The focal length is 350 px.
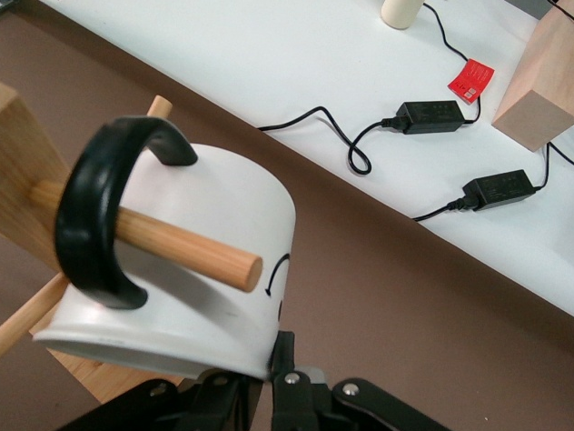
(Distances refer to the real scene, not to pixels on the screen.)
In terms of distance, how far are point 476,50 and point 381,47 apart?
216 millimetres

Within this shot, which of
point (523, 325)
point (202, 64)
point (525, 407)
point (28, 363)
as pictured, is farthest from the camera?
point (202, 64)

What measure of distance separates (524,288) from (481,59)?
46.2cm

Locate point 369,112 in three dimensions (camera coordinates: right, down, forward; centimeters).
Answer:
(13.4, -16.9, 57.6)

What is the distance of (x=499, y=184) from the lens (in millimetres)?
533

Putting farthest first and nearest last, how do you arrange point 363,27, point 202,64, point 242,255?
point 363,27 → point 202,64 → point 242,255

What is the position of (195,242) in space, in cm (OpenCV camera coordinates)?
(-2.5, 0.7, 9.5)

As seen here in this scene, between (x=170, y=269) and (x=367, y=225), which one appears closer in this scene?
(x=170, y=269)

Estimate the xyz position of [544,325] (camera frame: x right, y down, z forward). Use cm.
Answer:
(35.9, 15.4, 48.1)

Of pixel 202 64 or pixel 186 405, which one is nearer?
pixel 186 405

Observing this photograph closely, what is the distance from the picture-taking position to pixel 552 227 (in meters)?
0.558

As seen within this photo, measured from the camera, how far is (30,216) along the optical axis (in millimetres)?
118

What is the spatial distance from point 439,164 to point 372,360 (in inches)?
12.94

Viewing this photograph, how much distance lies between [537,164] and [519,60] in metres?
0.256

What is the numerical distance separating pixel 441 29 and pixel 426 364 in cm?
64.0

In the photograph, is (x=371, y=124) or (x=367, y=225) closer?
(x=367, y=225)

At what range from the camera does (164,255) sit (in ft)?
0.316

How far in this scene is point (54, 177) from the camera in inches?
4.71

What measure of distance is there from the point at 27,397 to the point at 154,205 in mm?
328

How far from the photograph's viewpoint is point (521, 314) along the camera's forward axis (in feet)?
1.575

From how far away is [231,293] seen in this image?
0.132 m

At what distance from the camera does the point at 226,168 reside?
14.9 centimetres

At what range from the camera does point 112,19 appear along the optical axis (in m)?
0.544
